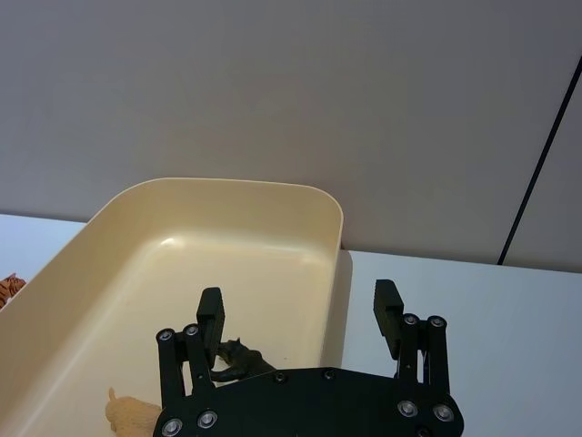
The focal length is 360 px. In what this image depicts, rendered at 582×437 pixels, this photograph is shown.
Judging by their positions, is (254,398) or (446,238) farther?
(446,238)

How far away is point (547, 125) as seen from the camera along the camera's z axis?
26.0cm

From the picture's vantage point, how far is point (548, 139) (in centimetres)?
27.3

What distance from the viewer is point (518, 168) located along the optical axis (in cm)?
29.0

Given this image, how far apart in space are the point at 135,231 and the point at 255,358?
20.0cm

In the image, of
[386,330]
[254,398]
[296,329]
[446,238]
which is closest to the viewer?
[254,398]

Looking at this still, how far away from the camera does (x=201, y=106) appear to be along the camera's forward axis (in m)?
0.32

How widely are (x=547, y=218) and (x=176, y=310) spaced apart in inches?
14.13

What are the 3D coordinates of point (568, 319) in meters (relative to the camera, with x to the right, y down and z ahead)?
(0.244, 0.088, 0.311)

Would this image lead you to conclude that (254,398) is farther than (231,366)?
No

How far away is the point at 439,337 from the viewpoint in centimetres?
14.4

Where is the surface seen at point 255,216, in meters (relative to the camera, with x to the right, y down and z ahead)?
(-0.037, -0.003, 0.378)

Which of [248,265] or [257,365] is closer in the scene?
[257,365]

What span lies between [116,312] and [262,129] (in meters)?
0.23

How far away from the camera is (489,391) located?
279mm

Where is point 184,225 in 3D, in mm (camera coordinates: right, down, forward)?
(-122, 7, 411)

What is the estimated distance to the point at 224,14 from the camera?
25.7 centimetres

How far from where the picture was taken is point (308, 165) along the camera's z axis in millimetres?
337

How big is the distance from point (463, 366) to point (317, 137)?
0.23m

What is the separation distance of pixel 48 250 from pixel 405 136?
1.506 ft

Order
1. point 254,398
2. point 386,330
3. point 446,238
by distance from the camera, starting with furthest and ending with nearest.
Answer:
point 446,238, point 386,330, point 254,398

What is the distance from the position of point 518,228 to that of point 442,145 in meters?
0.12

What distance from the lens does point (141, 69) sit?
306 mm
